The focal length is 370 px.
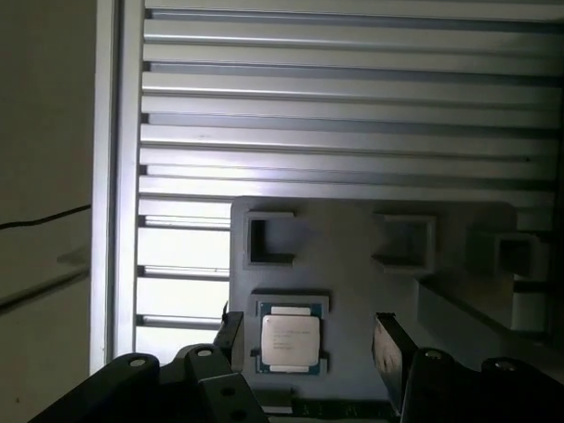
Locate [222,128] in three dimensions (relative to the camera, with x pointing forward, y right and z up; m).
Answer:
(0.282, -0.046, 0.064)

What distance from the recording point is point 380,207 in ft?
0.916

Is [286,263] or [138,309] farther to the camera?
[138,309]

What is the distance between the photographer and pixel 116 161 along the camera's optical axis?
28.8 centimetres

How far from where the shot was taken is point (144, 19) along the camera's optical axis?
0.279m

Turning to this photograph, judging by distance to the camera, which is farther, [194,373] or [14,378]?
[14,378]

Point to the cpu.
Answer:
(292,342)

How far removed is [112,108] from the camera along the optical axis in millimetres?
281

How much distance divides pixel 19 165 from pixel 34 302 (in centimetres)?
42.8

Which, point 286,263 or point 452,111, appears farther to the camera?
point 452,111

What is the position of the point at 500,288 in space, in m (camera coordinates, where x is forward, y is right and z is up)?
(0.281, 0.168, -0.059)

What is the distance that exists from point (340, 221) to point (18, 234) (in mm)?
1204

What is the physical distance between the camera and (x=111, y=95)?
280mm

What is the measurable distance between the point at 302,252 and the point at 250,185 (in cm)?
6.5

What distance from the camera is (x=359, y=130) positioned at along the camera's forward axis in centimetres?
28.2

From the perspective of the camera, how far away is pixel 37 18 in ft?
3.555

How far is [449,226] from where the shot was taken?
0.279 metres

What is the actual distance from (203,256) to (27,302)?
45.23 inches
